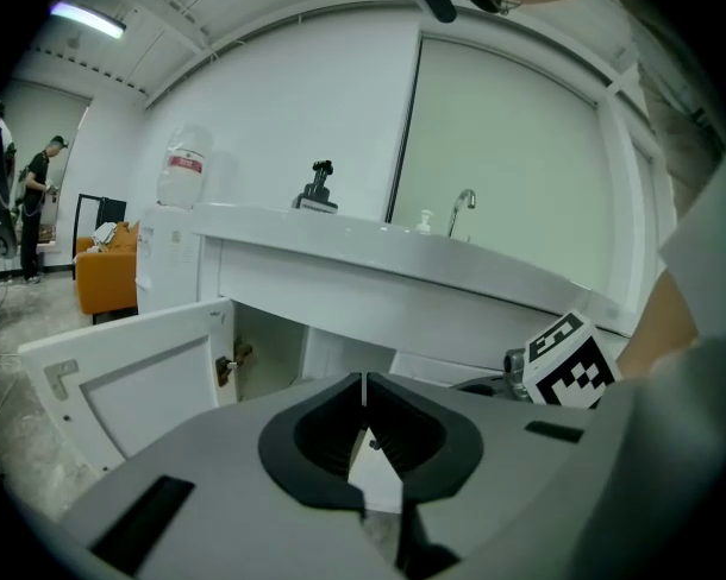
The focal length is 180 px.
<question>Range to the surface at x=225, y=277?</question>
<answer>about 25.1 cm</answer>
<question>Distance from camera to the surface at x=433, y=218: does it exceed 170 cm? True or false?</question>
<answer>false</answer>
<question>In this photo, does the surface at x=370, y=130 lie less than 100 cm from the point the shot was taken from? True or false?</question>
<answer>true</answer>
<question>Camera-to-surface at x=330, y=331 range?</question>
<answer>about 23.3 cm</answer>
